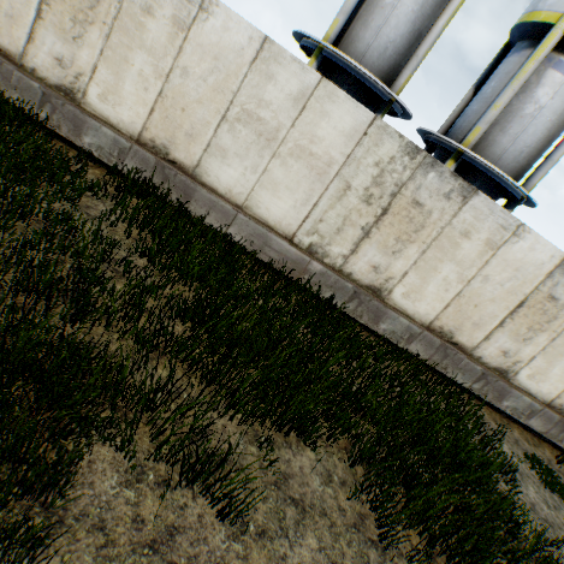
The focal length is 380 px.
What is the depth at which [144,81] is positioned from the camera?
700 cm

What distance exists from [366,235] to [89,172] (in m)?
5.57

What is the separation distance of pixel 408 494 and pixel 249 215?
549cm

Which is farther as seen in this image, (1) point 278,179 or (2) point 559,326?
(2) point 559,326

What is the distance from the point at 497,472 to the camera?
7.12 m

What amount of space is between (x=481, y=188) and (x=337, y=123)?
881 centimetres

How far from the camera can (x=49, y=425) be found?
2.98m

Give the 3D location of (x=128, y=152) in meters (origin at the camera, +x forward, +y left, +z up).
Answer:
(7.50, 3.05, 2.60)

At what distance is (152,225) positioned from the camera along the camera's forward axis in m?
6.99

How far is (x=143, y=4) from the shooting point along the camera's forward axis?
256 inches

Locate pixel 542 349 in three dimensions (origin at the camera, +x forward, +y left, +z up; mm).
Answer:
(8797, -5908, -1487)

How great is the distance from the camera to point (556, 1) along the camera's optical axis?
11.5 meters

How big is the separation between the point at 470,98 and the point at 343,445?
15044 mm

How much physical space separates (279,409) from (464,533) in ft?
8.81

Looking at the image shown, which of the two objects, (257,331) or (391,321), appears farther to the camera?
(391,321)

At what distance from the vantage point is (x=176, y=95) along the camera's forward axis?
23.2 ft

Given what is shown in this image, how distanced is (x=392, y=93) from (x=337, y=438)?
1067cm

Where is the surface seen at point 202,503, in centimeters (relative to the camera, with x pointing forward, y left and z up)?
(343, 68, -189)

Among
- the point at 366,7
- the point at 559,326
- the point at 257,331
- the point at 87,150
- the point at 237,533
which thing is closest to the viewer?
the point at 237,533

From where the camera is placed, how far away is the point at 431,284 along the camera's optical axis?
8.31 m

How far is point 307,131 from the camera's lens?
283 inches

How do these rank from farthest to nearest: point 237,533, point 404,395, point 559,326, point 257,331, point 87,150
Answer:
point 559,326
point 87,150
point 404,395
point 257,331
point 237,533

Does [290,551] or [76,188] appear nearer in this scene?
[290,551]
